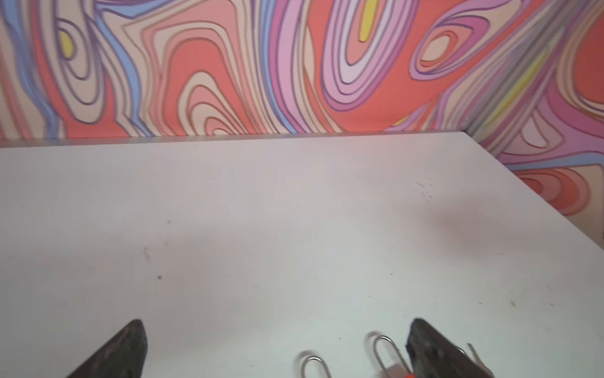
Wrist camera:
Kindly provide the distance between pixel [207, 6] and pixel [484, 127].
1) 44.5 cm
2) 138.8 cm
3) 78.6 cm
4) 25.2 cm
3) 78.6 cm

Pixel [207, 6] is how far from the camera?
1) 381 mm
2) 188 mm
1) 381 mm

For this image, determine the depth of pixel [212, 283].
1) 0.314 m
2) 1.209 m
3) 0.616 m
1) 0.314 m

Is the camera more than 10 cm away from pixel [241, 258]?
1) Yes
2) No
1) Yes

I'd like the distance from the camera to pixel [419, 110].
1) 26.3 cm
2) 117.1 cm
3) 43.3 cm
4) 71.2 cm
4) 71.2 cm

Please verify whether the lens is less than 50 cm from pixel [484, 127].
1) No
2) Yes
1) No

